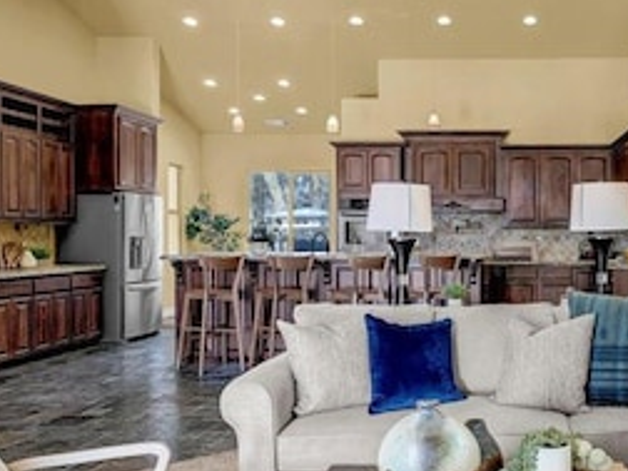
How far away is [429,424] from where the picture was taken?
187cm

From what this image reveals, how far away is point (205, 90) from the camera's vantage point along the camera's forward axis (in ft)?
36.6

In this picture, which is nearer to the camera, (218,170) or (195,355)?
(195,355)

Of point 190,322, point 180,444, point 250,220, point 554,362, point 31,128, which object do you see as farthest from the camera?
point 250,220

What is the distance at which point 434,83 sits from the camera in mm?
9229

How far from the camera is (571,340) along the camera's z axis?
2848 millimetres

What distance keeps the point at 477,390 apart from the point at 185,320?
14.0 ft

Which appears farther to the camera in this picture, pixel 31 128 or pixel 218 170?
pixel 218 170

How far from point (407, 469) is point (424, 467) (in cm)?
5

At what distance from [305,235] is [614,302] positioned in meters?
9.52

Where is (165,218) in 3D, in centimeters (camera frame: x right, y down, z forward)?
(-212, -27, 1167)

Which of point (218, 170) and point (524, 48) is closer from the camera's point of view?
point (524, 48)

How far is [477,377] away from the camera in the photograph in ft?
10.2

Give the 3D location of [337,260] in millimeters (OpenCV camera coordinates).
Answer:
(290, 247, 6919)

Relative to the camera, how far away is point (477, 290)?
7.30 metres

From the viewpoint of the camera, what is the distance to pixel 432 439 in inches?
72.9

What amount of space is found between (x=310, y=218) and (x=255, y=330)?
593 cm

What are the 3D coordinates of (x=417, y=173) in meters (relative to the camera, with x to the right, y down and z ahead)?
(1.38, -0.81, 8.82)

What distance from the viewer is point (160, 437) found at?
475 cm

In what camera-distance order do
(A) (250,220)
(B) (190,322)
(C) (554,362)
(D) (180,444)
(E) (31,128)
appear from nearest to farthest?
(C) (554,362)
(D) (180,444)
(B) (190,322)
(E) (31,128)
(A) (250,220)

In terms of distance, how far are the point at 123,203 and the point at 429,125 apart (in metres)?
3.79

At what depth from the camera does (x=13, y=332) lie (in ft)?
24.8

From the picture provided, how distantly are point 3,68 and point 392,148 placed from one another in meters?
4.24
